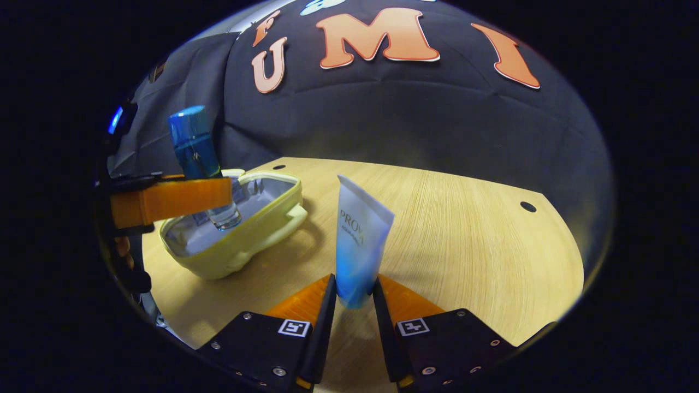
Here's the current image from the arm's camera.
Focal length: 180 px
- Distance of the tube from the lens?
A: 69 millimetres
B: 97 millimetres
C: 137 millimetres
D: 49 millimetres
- B: 97 millimetres
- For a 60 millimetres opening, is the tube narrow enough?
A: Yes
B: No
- A: Yes
